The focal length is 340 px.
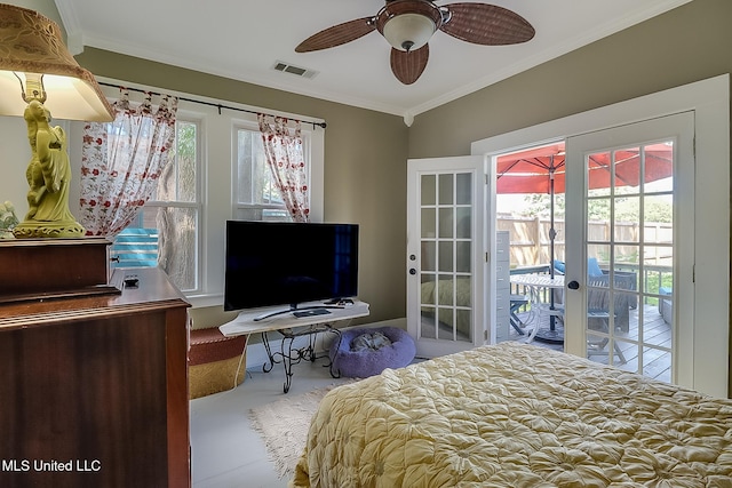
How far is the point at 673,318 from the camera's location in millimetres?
2055

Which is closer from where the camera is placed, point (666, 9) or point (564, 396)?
point (564, 396)

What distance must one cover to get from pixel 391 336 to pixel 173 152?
103 inches

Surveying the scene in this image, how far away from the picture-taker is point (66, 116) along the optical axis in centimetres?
117

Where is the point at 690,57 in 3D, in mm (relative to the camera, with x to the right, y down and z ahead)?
(1916, -1102, 1984)

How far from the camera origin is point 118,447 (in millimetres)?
738

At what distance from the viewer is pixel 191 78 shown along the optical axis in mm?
2828

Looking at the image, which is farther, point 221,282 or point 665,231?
point 221,282

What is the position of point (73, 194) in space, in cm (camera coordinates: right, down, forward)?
(-212, -36, 243)

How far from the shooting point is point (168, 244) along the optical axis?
283cm

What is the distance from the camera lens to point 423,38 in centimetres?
173

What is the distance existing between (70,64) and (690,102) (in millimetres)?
2875

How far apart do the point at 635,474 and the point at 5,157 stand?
2535 mm

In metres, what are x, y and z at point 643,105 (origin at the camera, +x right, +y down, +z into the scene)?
(1.77, -0.88, 2.14)

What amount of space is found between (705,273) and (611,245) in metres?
0.51

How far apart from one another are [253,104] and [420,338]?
2821 mm

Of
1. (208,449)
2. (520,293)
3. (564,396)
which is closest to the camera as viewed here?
(564,396)

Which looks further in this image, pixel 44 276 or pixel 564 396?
pixel 564 396

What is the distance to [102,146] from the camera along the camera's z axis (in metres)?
2.47

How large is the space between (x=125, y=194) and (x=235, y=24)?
148 cm

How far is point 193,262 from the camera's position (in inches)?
115

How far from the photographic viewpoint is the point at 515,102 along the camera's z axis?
2.91m

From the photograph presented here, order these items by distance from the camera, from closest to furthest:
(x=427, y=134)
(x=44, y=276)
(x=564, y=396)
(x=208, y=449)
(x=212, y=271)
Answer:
(x=44, y=276) < (x=564, y=396) < (x=208, y=449) < (x=212, y=271) < (x=427, y=134)
